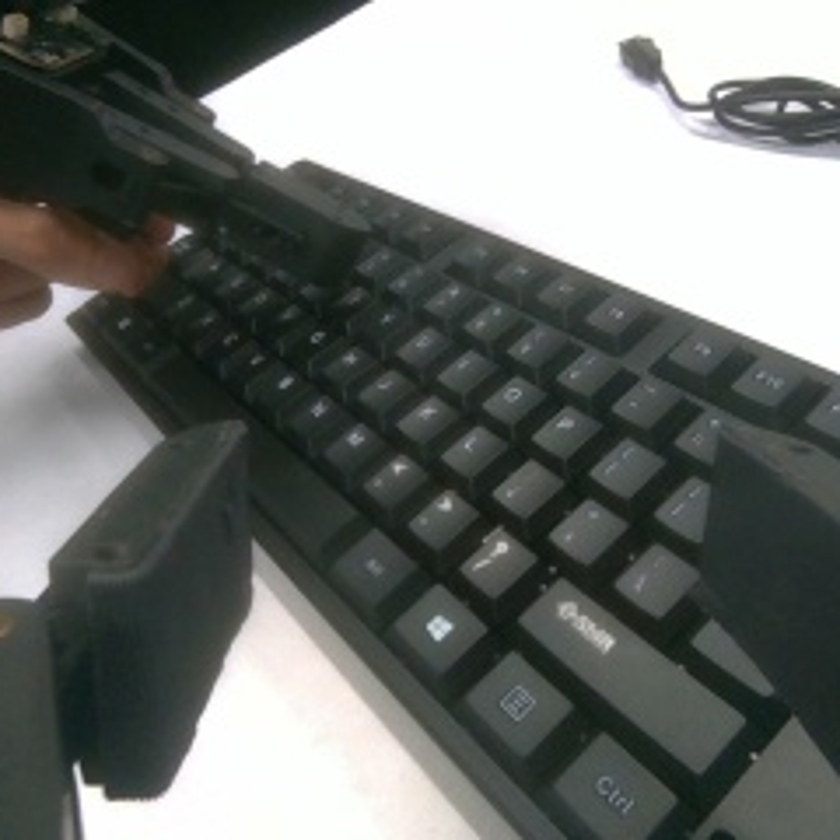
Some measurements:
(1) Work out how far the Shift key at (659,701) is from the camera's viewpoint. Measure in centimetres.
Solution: 14.1
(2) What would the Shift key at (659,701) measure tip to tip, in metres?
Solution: 0.044
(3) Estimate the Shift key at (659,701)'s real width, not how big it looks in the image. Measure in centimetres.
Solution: 1.4
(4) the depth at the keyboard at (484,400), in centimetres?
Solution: 21.1
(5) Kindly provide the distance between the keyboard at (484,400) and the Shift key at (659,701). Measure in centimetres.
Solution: 9.4
